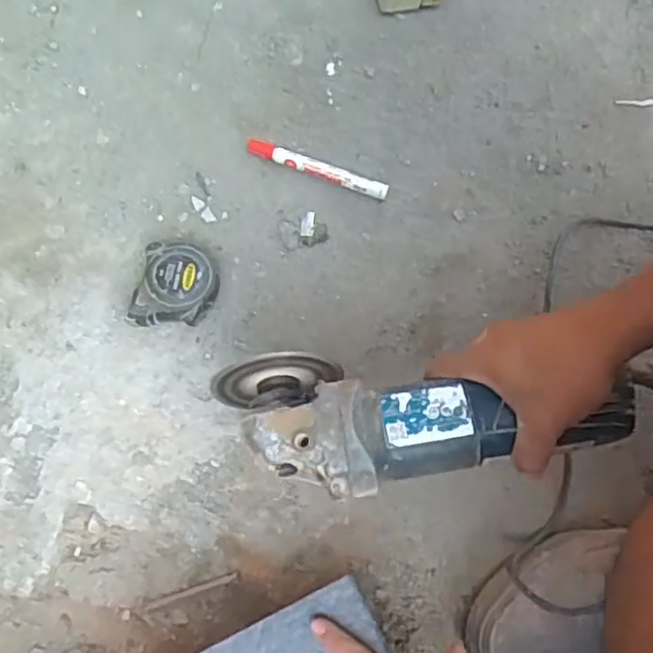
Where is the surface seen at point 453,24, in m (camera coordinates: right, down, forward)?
(0.134, -0.318, 0.725)

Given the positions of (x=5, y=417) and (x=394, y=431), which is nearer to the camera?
(x=394, y=431)

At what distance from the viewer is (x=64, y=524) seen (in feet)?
1.980

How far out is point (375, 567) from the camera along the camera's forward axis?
609mm

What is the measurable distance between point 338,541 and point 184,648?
161mm

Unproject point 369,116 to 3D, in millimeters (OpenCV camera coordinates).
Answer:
(45, -217, 711)

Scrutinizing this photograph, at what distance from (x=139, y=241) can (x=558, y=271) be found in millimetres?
412

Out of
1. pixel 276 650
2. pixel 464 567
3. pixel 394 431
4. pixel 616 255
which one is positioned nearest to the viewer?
pixel 394 431

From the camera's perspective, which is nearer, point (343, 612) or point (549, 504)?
point (343, 612)

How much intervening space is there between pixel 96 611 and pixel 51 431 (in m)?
0.162

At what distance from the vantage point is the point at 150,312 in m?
0.614

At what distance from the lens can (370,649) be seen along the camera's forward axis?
492 millimetres

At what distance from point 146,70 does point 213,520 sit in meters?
0.467

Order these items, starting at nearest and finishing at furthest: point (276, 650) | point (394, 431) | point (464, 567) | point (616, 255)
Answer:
point (394, 431) < point (276, 650) < point (464, 567) < point (616, 255)

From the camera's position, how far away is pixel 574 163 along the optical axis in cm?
70.6

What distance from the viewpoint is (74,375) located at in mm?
633

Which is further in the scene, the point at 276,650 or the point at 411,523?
the point at 411,523

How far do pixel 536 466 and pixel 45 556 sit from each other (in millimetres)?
426

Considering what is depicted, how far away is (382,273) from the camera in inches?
26.87

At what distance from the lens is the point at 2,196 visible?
67.7 centimetres

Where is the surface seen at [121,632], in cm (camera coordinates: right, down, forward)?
(-17.7, 26.4, 59.4)

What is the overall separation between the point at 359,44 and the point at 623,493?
1.707 feet

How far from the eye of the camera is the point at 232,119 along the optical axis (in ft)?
2.348
